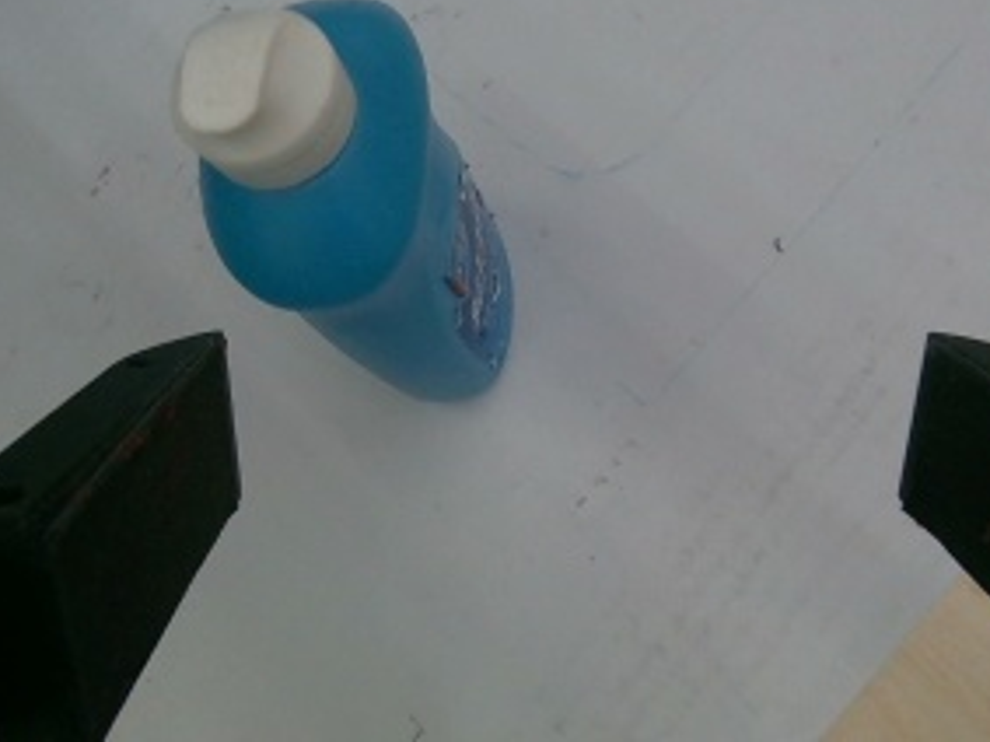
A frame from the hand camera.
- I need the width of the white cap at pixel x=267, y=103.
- 3.3 cm
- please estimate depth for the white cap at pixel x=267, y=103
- That's 14.0 cm.
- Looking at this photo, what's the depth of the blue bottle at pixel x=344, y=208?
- Its depth is about 15.8 cm.
